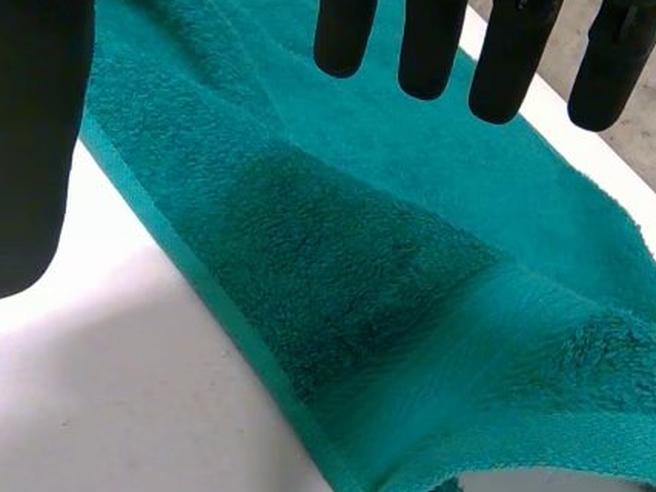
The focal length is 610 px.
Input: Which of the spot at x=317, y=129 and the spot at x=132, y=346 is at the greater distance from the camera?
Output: the spot at x=317, y=129
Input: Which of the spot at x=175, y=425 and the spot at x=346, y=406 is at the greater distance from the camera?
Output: the spot at x=346, y=406
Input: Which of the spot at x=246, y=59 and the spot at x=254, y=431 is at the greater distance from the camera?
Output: the spot at x=246, y=59
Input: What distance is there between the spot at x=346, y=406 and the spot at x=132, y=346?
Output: 2.6in
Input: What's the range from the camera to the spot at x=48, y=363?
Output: 5.8in
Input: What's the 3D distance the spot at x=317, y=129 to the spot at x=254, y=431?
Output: 6.4in
